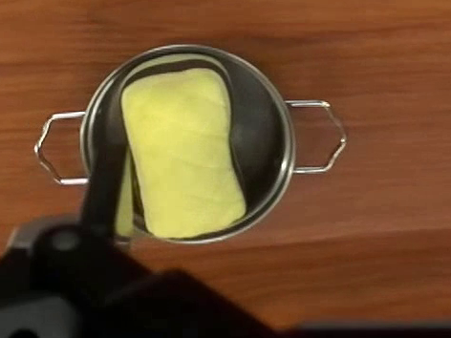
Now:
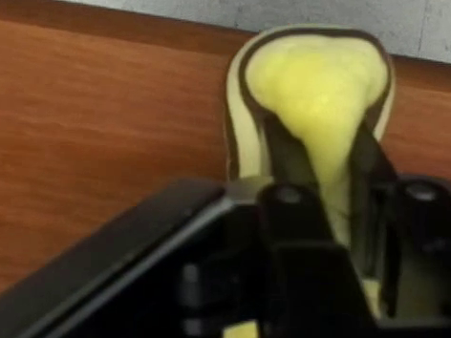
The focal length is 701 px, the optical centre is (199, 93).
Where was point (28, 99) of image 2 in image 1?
out of view
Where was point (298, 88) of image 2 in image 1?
out of view
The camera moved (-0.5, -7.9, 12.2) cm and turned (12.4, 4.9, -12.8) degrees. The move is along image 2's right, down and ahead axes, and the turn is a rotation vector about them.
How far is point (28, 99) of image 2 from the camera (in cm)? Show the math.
Same point in image 1: out of view, so can't triangulate
Depth by eye: about 20.5 cm
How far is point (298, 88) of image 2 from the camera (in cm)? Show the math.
Same point in image 1: out of view, so can't triangulate
Depth by eye: about 17.7 cm
